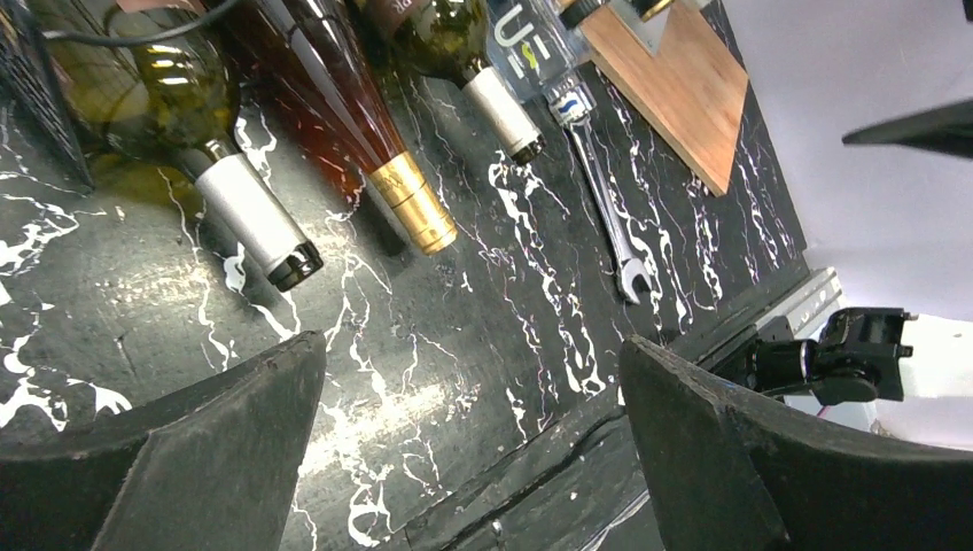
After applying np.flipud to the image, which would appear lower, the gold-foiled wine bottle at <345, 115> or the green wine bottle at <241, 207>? The gold-foiled wine bottle.
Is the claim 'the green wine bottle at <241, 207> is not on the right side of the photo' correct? Yes.
